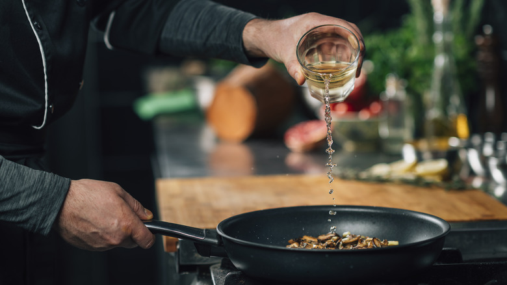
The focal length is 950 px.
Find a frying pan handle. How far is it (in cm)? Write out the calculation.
Pixel: (190, 233)
Edge pixels: (144, 220), (226, 254)
Apparent span = sqrt((226 - 144)^2 + (254 - 220)^2) = 89 px
Actual span ≈ 9.9 cm
Depth = focal length * actual span / apparent span = 950 * 9.9 / 89 = 105.7 cm
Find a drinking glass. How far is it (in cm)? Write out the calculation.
Pixel: (329, 61)
Edge pixels: (325, 25), (333, 102)
Apparent span = sqrt((333 - 325)^2 + (102 - 25)^2) = 77 px
Actual span ≈ 9.6 cm
Depth = focal length * actual span / apparent span = 950 * 9.6 / 77 = 118.4 cm
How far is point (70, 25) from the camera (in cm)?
131.8
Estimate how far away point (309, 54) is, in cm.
118.4
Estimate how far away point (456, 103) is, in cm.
175.5
